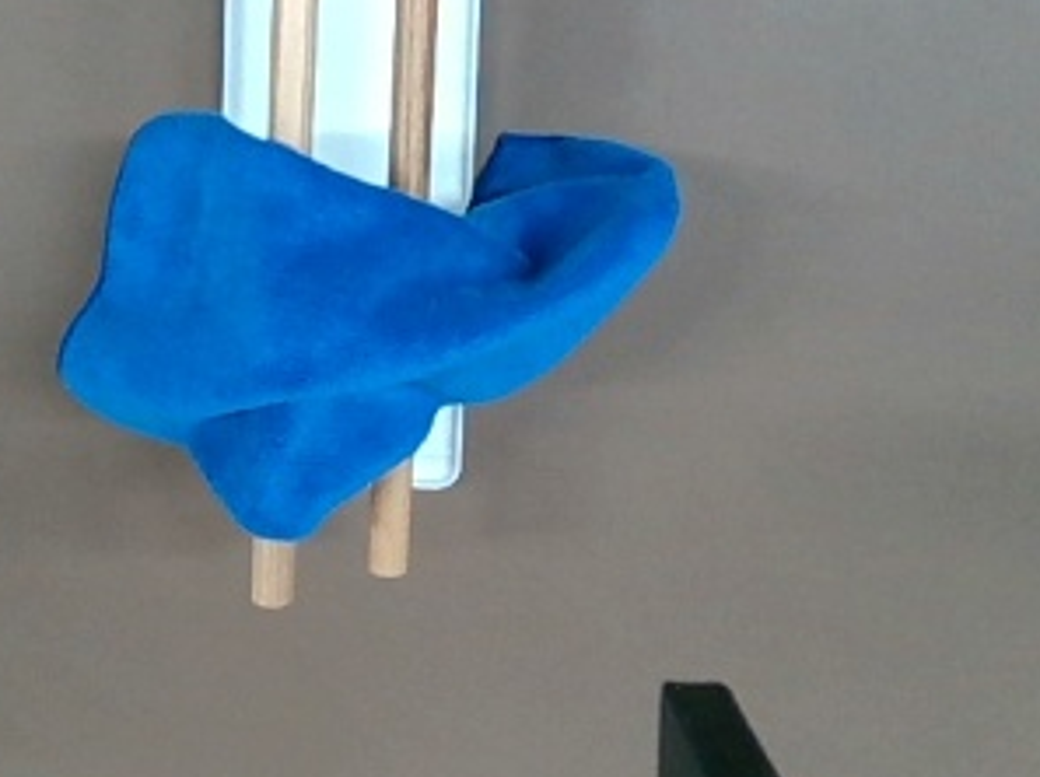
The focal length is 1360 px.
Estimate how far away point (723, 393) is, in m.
0.593
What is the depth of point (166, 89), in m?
0.576
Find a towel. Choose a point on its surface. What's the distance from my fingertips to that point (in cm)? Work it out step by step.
Where the fingertips would meet: at (265, 713), depth ≈ 16.4 cm
Towel: at (281, 323), depth ≈ 42.9 cm
Forward = object depth - fingertip depth = 42.9 - 16.4 = 26.5 cm
Right of the fingertips ≈ -1.1 cm
Down from the fingertips ≈ -2.3 cm
Distance = √(forward² + right² + down²) = √(26.5² + (-1.1)² + (-2.3)²) = 26.6 cm
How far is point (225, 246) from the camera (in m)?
0.445
